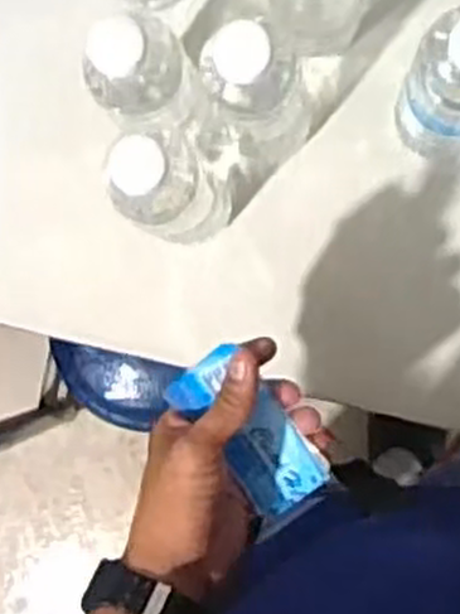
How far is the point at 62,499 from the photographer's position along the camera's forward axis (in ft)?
5.165

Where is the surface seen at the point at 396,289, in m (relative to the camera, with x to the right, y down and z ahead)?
(0.120, -0.012, 0.729)

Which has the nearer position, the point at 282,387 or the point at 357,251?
the point at 282,387

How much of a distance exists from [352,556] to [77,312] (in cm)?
30.9

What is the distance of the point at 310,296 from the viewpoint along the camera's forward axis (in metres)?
0.736

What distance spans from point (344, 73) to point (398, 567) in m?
0.371

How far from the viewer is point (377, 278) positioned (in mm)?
731

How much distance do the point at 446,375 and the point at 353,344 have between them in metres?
0.071

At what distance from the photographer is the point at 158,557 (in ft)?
1.773

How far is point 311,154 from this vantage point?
73.4cm

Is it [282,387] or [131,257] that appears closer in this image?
[282,387]

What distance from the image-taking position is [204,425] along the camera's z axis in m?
0.560

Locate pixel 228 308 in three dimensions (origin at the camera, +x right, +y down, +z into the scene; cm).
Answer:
(-0.1, 0.1, 74.8)

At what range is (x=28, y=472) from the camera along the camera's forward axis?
1.564m

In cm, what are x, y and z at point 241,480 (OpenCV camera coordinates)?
(0.7, 10.6, 60.5)

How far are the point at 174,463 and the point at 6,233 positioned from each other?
0.918 ft

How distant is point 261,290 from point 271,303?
0.012 metres

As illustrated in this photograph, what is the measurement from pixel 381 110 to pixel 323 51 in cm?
5.8

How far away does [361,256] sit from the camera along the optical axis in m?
0.732

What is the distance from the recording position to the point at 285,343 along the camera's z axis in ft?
2.413
